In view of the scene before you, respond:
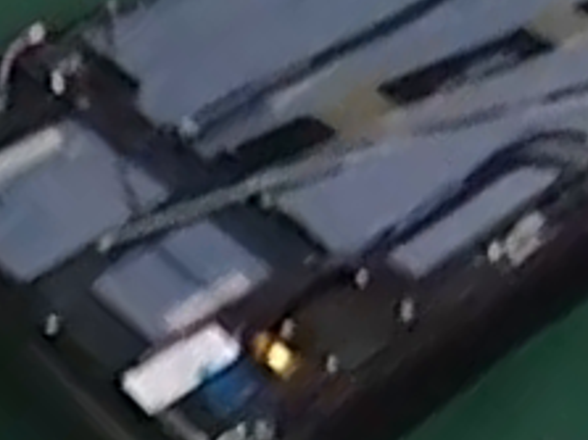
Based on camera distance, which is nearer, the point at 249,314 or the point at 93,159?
the point at 249,314

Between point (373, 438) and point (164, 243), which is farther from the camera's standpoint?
point (164, 243)

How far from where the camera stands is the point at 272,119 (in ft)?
1.379

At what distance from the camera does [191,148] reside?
41.0 cm

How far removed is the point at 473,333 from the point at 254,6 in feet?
0.440

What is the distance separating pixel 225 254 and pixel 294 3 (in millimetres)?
101

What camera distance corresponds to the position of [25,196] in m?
0.409

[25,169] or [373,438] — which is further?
[25,169]

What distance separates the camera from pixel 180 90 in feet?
1.414

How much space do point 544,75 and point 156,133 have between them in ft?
0.320

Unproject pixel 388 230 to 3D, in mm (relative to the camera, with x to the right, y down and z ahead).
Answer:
(22, 2, 387)

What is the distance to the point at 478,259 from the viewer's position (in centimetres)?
37.8

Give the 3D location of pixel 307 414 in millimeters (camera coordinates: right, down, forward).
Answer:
(3, 40, 349)

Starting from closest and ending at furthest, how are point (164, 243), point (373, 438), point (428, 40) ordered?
point (373, 438) < point (164, 243) < point (428, 40)

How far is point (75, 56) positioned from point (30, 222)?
0.058 metres

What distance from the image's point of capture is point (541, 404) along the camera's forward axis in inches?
15.43

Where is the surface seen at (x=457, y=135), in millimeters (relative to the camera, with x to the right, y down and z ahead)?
(40, -21, 412)

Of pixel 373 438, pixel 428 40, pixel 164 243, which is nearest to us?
pixel 373 438

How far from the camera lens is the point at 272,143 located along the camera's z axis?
1.348 feet

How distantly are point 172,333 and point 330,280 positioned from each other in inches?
1.41

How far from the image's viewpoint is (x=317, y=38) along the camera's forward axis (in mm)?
447

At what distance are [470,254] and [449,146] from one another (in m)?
0.038

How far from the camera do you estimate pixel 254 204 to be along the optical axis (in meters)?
0.397
